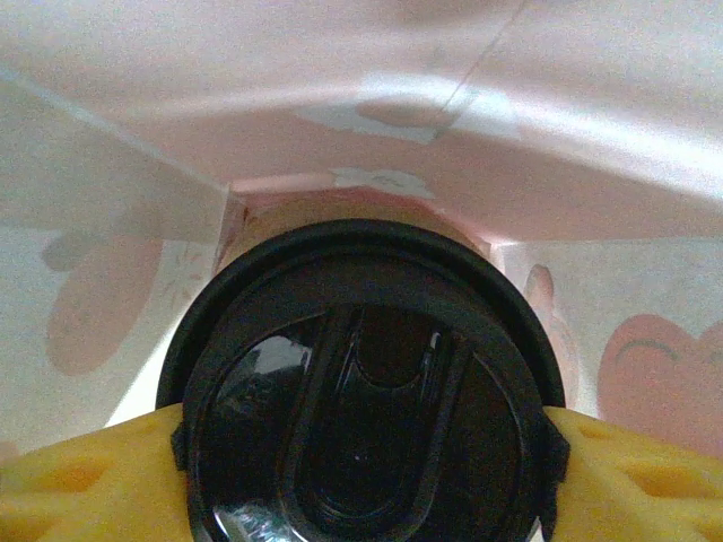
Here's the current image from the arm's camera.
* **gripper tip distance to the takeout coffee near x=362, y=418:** 1.1 centimeters
